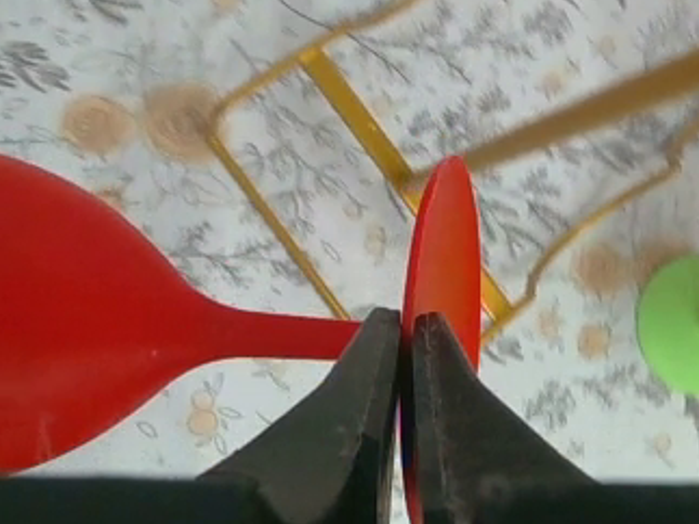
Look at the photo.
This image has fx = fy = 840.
Of point (609,118) and point (457,128), the camera is closer to point (609,118).
The distance from the camera to point (511,334) is 425 millimeters.
From where the picture was taken, point (230,206) is about 403 millimeters away.
Point (565,334) has a depth from the camera of 431 millimeters.
The distance between the lens and point (141,462) is 387 millimeters.
By my estimate, point (656,436) is 436 millimeters from the camera.
Straight-line distance, point (457,128) to point (609,118): 227 millimeters.
